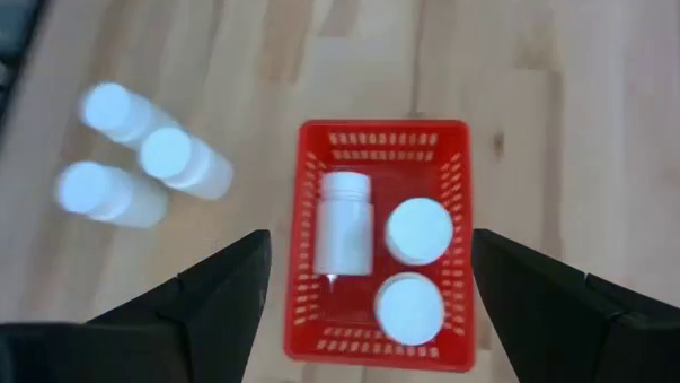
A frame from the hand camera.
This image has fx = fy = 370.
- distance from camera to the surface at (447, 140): 10.1 inches.
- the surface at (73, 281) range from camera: 12.1 inches.
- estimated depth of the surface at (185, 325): 2.3 inches.
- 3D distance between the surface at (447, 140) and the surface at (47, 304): 13.6 inches.
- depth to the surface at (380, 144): 10.5 inches.
